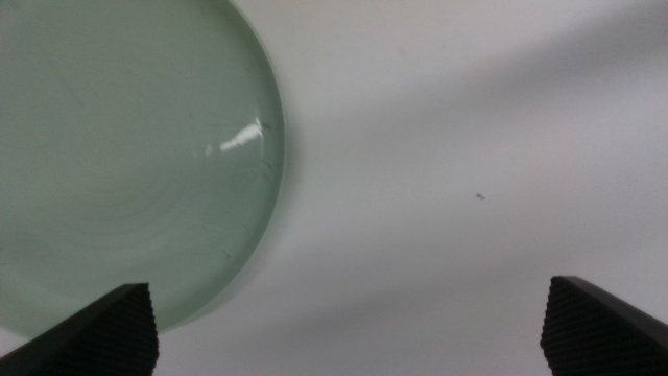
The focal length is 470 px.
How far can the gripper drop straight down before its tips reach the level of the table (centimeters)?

I'd estimate 10.7cm.

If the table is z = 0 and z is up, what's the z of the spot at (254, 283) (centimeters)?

Its height is 0.0cm.

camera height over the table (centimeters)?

It's 22.5cm up.

